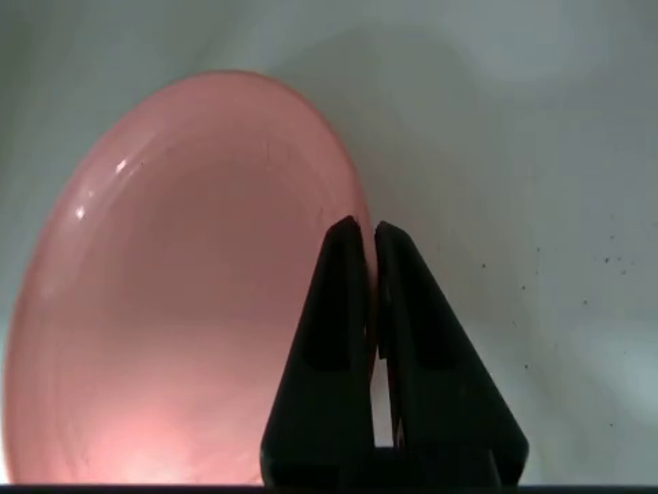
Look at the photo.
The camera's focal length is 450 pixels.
Report the depth value at the spot at pixel (x=156, y=168). A rough figure will do. Reply in plain English.
Answer:
The range from the camera to the spot at pixel (x=156, y=168) is 17 cm.
i need the depth for the spot at pixel (x=235, y=161)
A rough figure will do. Reply in plain English.
Answer:
The spot at pixel (x=235, y=161) appears at a camera distance of 16 cm.
Depth of the spot at pixel (x=258, y=379) from the viewer? A rough figure will do. Reply in plain English.
Answer:
From the viewpoint of this photo, the spot at pixel (x=258, y=379) is 15 cm away.
is the spot at pixel (x=499, y=297) closer than 30 cm to the camera
Answer:
Yep.
From the camera, how far is the spot at pixel (x=484, y=26)? A rough figure will do. Reply in plain English.
Answer:
The distance between the lens and the spot at pixel (x=484, y=26) is 18 cm.
Checking: how far is the spot at pixel (x=373, y=176) from my camera right now? A rough figure will do. Reply in plain English.
Answer:
Seen from the camera, the spot at pixel (x=373, y=176) lies at a depth of 16 cm.
Camera distance of the spot at pixel (x=464, y=339)? A rough figure will do. Reply in plain English.
Answer:
From where the picture was taken, the spot at pixel (x=464, y=339) is about 8 cm away.
